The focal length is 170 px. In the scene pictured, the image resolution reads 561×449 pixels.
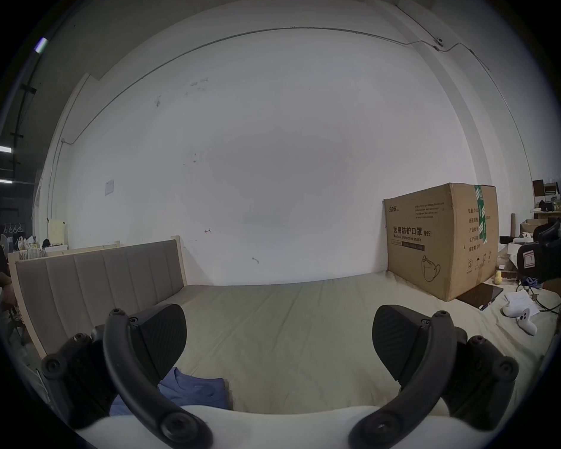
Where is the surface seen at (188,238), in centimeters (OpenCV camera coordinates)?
(-68.6, 10.3, 114.5)

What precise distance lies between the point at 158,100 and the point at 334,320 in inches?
92.99

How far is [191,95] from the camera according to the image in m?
1.136

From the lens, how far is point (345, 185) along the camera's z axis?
3.483 ft

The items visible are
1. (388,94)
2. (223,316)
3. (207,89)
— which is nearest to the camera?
(223,316)

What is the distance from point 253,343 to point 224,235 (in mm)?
789

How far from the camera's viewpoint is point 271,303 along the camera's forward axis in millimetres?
777

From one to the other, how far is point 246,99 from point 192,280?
1.501 metres

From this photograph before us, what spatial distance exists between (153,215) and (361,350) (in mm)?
1587

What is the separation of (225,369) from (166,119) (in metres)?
1.859

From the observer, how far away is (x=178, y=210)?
1.148 m

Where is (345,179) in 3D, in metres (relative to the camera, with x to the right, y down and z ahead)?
(0.437, -0.302, 1.061)

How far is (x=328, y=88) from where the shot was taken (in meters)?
1.050

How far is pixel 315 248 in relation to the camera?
1080 mm

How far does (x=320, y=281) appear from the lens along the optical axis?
1.019 meters

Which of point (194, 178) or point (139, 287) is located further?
point (194, 178)

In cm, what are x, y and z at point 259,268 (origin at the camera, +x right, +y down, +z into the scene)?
(-14.1, 29.5, 110.6)

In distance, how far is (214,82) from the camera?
1.123m

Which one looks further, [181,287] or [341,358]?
[181,287]

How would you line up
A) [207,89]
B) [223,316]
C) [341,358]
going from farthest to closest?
[207,89]
[223,316]
[341,358]

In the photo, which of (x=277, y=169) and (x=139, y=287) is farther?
(x=277, y=169)

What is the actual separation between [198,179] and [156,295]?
851mm

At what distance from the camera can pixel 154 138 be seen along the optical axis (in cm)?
115.9
